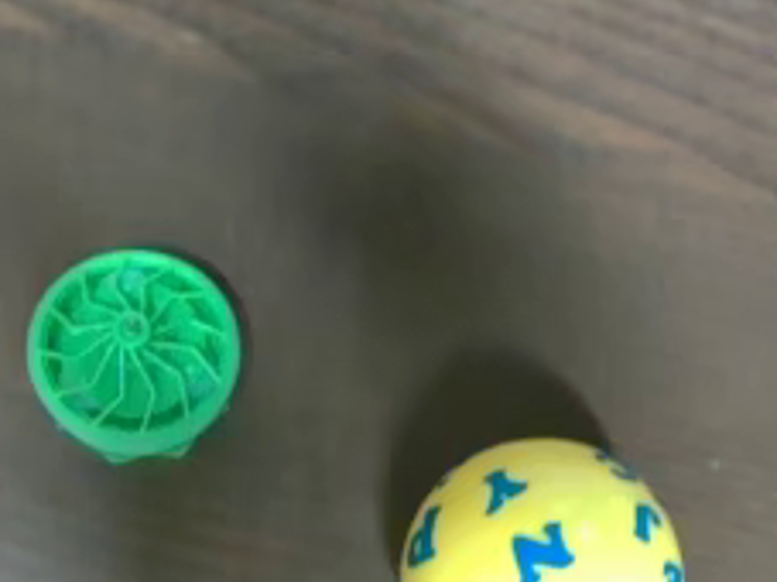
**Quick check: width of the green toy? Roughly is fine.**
0.05 m

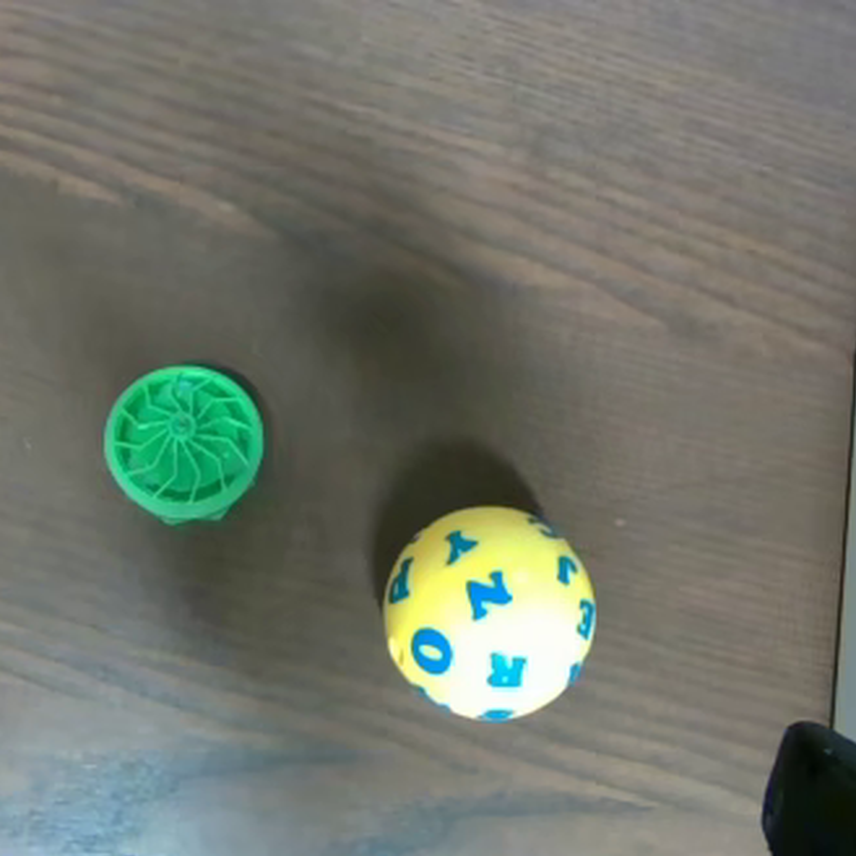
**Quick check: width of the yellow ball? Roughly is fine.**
0.06 m

